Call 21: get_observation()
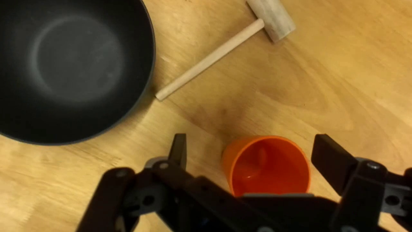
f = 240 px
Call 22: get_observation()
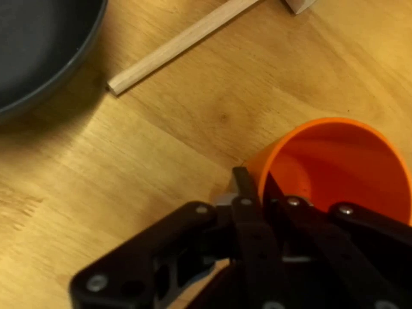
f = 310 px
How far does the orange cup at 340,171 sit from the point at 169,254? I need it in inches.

~5.5 in

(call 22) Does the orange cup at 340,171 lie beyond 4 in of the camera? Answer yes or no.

yes

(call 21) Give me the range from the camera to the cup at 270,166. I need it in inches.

~11.2 in

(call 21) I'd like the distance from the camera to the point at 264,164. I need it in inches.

~11.7 in

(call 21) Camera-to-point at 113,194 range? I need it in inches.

~3.7 in

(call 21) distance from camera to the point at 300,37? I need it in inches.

~11.9 in

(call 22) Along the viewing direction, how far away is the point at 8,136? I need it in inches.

~7.6 in

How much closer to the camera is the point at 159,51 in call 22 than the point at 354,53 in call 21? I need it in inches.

3.8 in

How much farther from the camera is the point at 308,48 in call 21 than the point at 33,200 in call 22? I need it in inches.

4.3 in

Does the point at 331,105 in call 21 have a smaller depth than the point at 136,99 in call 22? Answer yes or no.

no

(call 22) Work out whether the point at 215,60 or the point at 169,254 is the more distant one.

the point at 215,60

